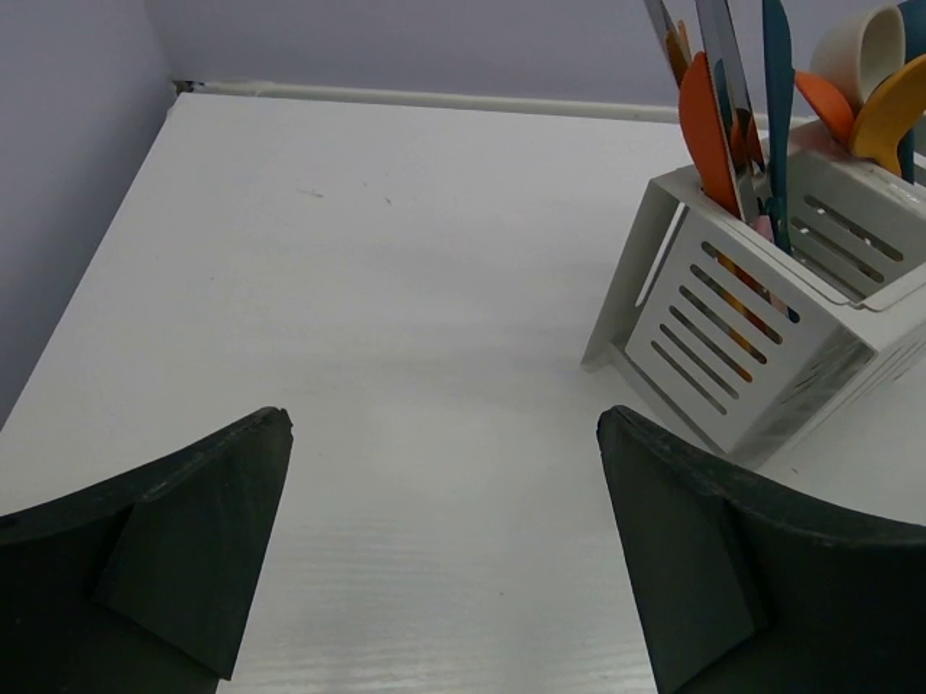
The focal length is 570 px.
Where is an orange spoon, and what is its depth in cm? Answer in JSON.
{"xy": [826, 104], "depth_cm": 23.6}
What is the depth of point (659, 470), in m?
0.107
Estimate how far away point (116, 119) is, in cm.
43.4
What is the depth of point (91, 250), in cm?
40.4
